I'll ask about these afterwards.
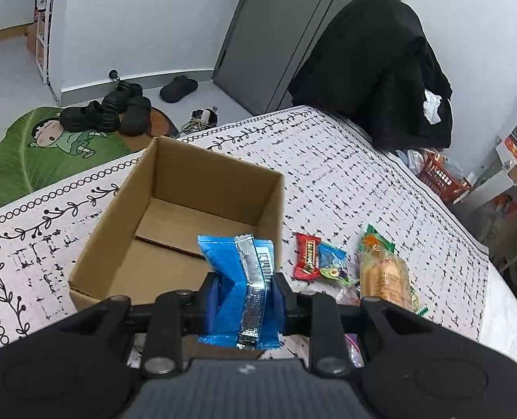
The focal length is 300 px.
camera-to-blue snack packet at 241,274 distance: 139 mm
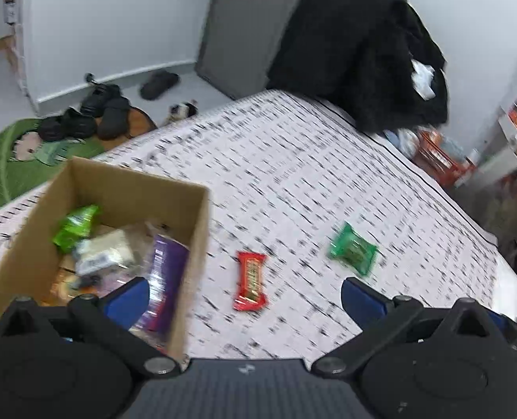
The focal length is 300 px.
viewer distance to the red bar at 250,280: 308 mm
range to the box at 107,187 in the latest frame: 265 mm
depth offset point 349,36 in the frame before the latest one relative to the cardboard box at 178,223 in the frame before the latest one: 267 mm
